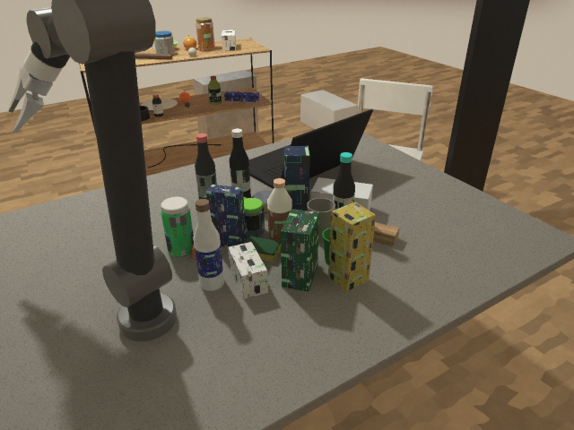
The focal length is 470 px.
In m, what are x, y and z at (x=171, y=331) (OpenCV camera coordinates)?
(-0.250, 0.254, 1.021)

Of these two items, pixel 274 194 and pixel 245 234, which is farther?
pixel 245 234

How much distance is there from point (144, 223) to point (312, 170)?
81.6cm

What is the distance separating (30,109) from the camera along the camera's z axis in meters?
1.045

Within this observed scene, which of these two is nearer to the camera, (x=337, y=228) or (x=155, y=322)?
(x=155, y=322)

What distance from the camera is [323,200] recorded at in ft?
4.244

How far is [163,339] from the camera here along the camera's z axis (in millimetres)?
1002

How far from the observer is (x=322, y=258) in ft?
4.053

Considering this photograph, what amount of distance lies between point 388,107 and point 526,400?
5.532ft

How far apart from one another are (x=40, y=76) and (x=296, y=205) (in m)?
0.722

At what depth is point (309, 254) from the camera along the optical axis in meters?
1.066

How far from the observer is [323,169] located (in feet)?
5.365

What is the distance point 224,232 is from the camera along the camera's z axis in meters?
1.255

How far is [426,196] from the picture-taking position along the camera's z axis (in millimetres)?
1502

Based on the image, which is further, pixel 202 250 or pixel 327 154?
pixel 327 154

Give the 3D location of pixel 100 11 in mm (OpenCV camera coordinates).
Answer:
(-243, -266, 611)

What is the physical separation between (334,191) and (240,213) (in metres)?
0.263

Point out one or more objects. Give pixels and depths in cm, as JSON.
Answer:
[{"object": "jar", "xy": [178, 226], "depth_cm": 118.9}, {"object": "bottle", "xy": [207, 249], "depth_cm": 106.7}, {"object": "sponge", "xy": [265, 247], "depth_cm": 122.9}]
